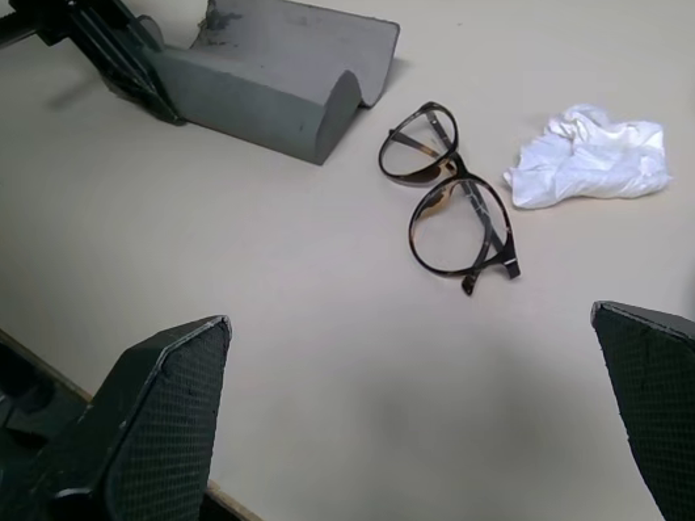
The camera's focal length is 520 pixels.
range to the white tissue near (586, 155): 27.4 cm
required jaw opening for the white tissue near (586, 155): 8.4 cm
